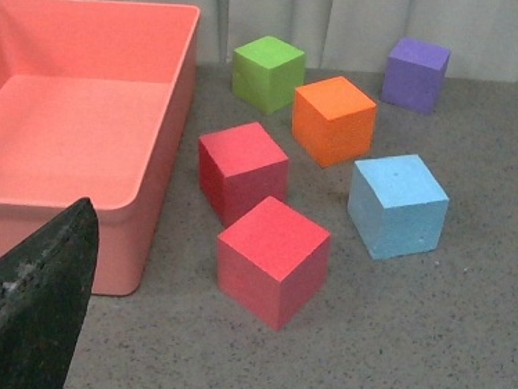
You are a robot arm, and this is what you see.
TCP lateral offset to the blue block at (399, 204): Right by 8.9 cm
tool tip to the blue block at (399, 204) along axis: 26.3 cm
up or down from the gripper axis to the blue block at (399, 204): Down
